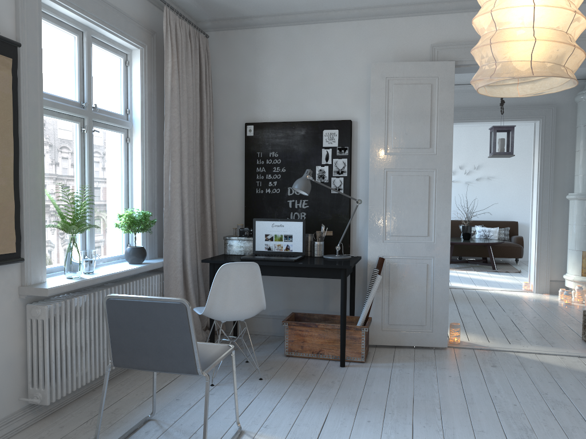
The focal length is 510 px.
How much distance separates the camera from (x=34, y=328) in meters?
2.72

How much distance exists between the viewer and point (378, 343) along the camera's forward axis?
167 inches

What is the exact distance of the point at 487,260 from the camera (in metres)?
9.92

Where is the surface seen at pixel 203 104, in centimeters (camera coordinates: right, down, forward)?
(-77, -106, 434)

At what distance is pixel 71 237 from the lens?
117 inches

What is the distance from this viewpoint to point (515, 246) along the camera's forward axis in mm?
9755

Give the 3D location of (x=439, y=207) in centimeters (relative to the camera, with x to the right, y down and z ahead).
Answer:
(119, -17, 413)

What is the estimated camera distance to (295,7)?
13.7 ft

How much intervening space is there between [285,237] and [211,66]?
1.76m

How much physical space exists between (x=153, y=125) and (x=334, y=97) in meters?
1.54

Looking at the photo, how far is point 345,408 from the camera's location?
298cm

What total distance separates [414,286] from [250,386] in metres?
1.64

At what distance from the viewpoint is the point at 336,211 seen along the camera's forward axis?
4360mm

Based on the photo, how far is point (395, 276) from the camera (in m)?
4.19

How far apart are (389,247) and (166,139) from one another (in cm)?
197

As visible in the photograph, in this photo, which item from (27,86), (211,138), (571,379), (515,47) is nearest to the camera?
(515,47)

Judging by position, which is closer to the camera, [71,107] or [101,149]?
[71,107]

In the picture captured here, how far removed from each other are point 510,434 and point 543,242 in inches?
187

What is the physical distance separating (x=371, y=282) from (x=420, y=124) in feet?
4.39

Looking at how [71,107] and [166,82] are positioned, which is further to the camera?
[166,82]

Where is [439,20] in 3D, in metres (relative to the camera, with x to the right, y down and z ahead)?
(1.19, -1.70, 4.14)

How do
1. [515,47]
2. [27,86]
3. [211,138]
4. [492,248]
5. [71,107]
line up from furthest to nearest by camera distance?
[492,248] > [211,138] > [71,107] > [27,86] > [515,47]

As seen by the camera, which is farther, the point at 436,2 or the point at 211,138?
the point at 211,138
